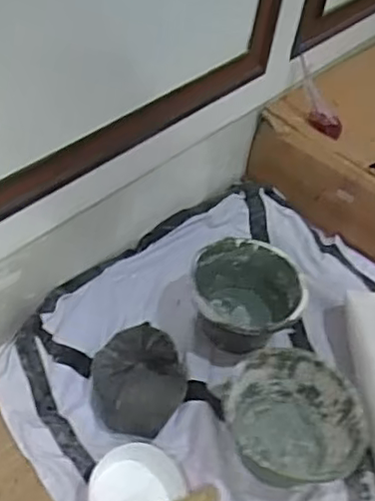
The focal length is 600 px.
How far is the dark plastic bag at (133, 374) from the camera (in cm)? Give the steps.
Edge pixels: (146, 322), (145, 440)
Real size ~ 24.4 cm
Size in pixels = sqrt((146 - 145)**2 + (440 - 322)**2) = 118 px
Depth = focal length * real size / size in pixels = 600 * 24.4 / 118 = 124.1 cm
